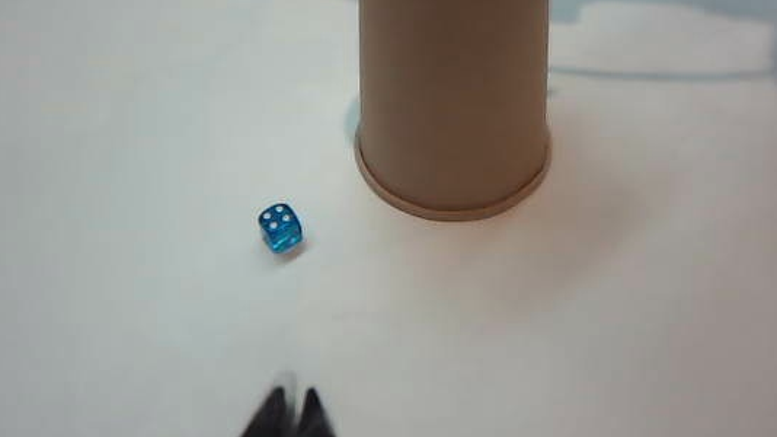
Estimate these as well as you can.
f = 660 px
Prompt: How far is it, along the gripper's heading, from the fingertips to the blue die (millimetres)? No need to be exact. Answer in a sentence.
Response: The axial distance from the jaws to the blue die is 115 millimetres.

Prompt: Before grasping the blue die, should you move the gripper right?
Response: nope

